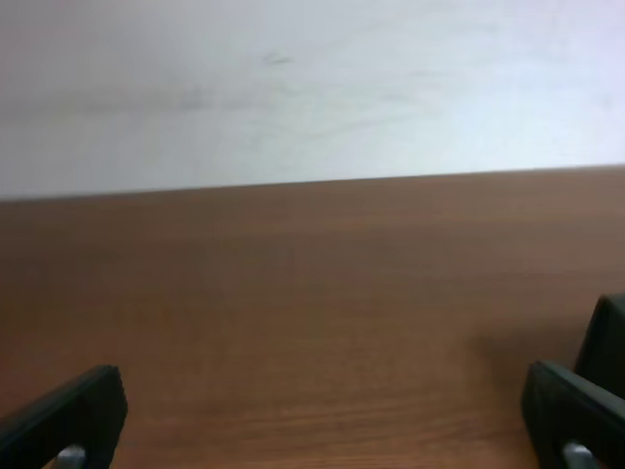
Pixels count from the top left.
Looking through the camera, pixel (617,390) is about 0.238 metres away.
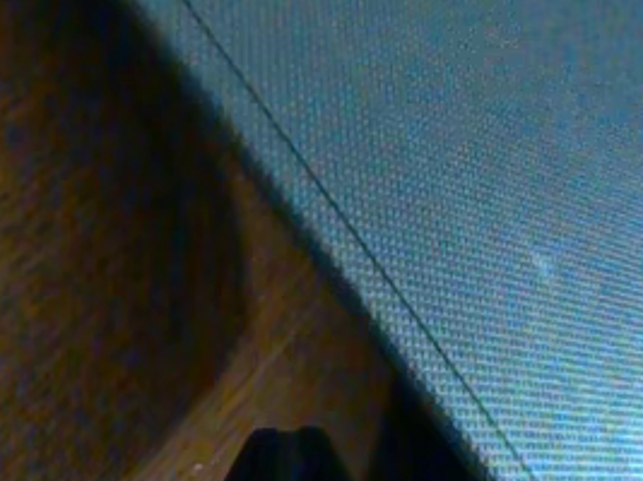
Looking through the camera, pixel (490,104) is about 0.091 metres away.
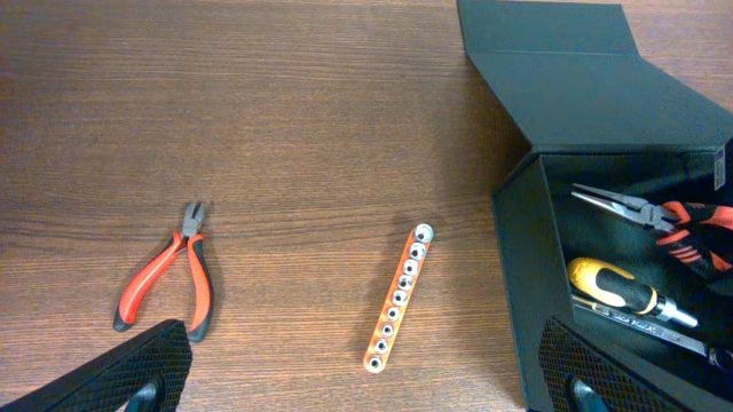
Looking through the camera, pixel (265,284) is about 0.295 metres away.
